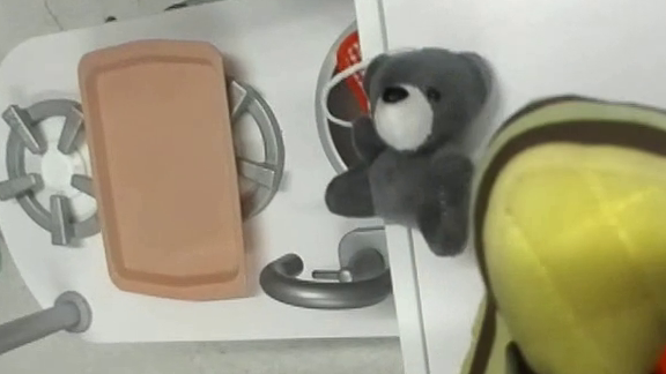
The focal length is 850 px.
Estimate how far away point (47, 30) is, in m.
1.272
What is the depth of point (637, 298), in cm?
13.8
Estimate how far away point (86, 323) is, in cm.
83.0
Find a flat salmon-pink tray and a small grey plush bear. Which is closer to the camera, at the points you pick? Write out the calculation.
Flat salmon-pink tray: pixel (162, 174), depth ≈ 73.9 cm
Small grey plush bear: pixel (415, 139), depth ≈ 25.2 cm
Depths: 25.2 < 73.9
Closer: small grey plush bear
